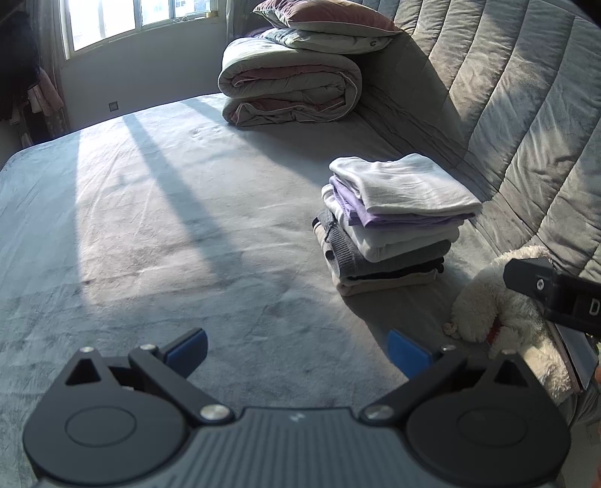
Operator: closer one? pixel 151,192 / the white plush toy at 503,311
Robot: white plush toy at 503,311
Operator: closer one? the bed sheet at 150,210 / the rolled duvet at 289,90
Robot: bed sheet
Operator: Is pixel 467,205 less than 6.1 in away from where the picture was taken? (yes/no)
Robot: no
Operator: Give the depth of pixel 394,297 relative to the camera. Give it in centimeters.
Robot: 44.9
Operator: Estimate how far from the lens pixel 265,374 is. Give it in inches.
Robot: 14.3
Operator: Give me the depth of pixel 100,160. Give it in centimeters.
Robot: 78.8
